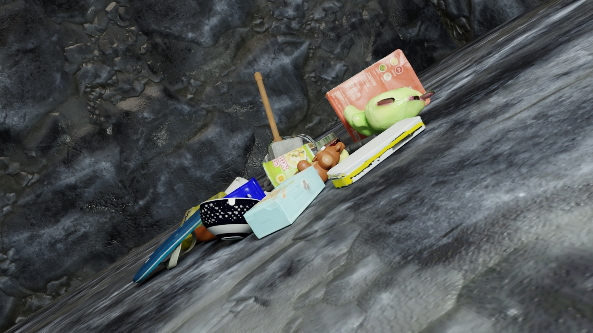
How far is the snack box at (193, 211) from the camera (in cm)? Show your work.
Edge pixels: (224, 191), (182, 250)
True span across the view ≈ 19.8 cm
Span in pixels = √((224 - 182)² + (250 - 191)²) = 72 px
Focal length ≈ 430 px
Distance from the camera = focal length · true span / span in pixels = 430 · 19.8 / 72 = 118.2 cm
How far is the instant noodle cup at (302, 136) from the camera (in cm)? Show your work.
Edge pixels: (267, 146), (315, 141)
True span across the view ≈ 14.7 cm
Span in pixels = √((315 - 267)² + (146 - 141)²) = 48 px
Distance from the camera = focal length · true span / span in pixels = 430 · 14.7 / 48 = 131.7 cm
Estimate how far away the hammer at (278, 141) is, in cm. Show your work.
Edge pixels: (256, 72), (283, 180)
True span across the view ≈ 31.0 cm
Span in pixels = √((283 - 256)² + (180 - 72)²) = 111 px
Distance from the camera = focal length · true span / span in pixels = 430 · 31.0 / 111 = 120.1 cm
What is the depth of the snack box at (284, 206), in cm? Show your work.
Edge pixels: (252, 231), (319, 176)
True span across the view ≈ 15.4 cm
Span in pixels = √((319 - 252)² + (231 - 176)²) = 87 px
Distance from the camera = focal length · true span / span in pixels = 430 · 15.4 / 87 = 76.1 cm
